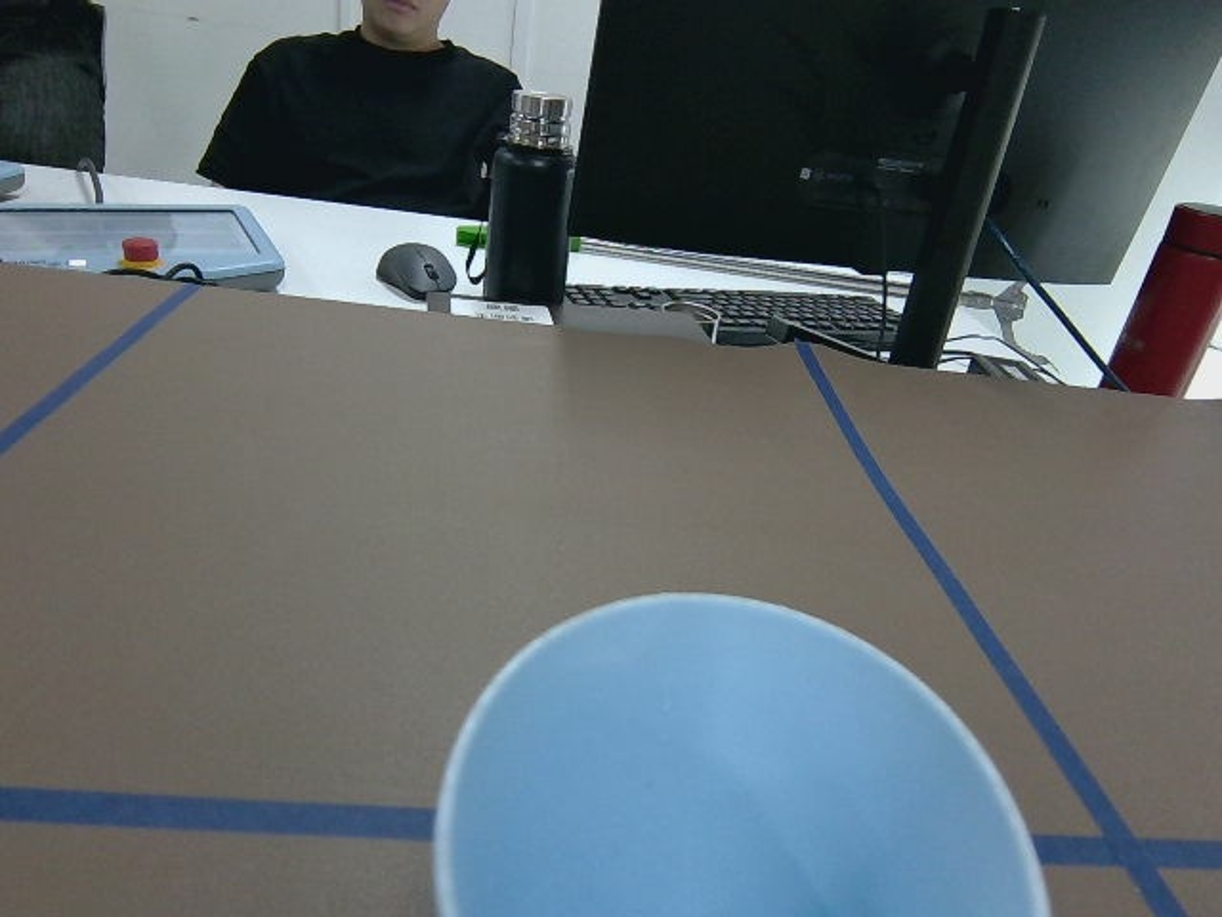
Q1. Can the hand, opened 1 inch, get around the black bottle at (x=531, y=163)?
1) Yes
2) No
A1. 2

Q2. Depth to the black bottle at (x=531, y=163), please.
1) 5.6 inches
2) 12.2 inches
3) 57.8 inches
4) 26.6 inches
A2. 4

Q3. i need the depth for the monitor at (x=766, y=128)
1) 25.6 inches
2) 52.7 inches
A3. 1

